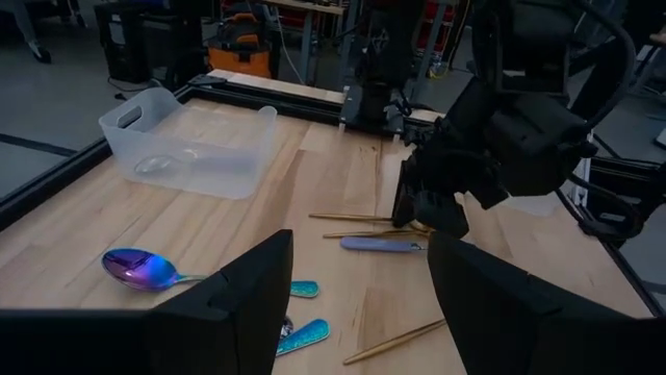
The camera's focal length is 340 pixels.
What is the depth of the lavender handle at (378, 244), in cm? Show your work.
True size: about 10.1 cm
Endpoints: (340, 242), (420, 247)
Size in pixels = sqrt((420 - 340)^2 + (247 - 242)^2) = 80 px
Distance from the camera = focal length * true size / size in pixels = 340 * 10.1 / 80 = 42.9 cm
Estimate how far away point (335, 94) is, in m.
0.80
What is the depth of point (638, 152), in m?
3.04
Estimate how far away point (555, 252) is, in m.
0.46
